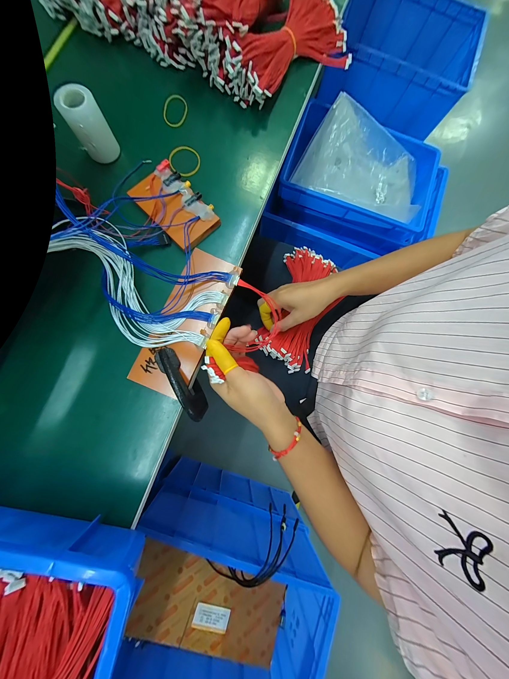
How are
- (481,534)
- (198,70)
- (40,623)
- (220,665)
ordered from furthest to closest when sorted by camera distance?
(220,665) > (198,70) > (40,623) > (481,534)

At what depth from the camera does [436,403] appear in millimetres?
205

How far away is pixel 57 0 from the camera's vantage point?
34.0cm

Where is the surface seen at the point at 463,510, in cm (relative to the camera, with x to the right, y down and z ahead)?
(15.5, 12.7, 16.3)

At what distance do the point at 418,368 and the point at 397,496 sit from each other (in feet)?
0.40

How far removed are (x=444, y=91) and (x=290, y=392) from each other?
1.21m

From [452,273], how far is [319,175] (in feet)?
1.88

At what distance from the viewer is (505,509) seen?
0.500ft

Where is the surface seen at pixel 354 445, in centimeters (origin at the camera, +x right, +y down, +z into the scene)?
(11.0, 11.8, 24.4)

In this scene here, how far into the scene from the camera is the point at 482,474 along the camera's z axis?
16.9 centimetres

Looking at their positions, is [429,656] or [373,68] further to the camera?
[373,68]

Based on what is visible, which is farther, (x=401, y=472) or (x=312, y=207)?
(x=312, y=207)

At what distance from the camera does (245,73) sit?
32.0 cm

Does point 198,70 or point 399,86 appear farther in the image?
point 399,86

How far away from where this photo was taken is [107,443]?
0.897 ft

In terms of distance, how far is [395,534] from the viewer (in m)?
0.21

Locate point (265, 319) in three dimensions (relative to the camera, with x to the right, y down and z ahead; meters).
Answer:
(0.020, -0.037, 0.414)

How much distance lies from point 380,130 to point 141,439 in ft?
3.13

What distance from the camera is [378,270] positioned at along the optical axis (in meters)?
0.36

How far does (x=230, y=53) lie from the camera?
1.037 feet

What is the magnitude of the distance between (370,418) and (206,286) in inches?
10.36

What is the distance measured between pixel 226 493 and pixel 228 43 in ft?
3.45

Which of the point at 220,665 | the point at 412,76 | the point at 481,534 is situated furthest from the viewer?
the point at 412,76
